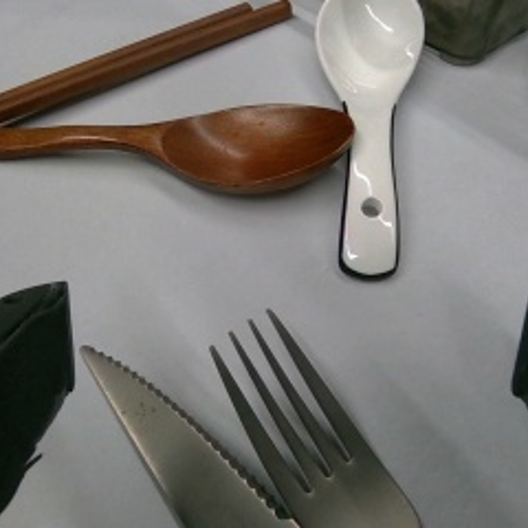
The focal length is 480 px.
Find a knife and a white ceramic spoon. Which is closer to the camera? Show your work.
Knife: at (214, 496), depth ≈ 10.7 cm
White ceramic spoon: at (368, 29), depth ≈ 19.2 cm
Compare the depths: 10.7 < 19.2
Closer: knife
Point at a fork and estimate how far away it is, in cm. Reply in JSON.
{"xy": [342, 491], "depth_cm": 10.7}
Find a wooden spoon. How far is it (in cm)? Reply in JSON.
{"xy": [249, 148], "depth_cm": 15.8}
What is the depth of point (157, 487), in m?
0.111
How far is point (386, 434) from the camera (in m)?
0.115
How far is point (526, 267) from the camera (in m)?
0.138
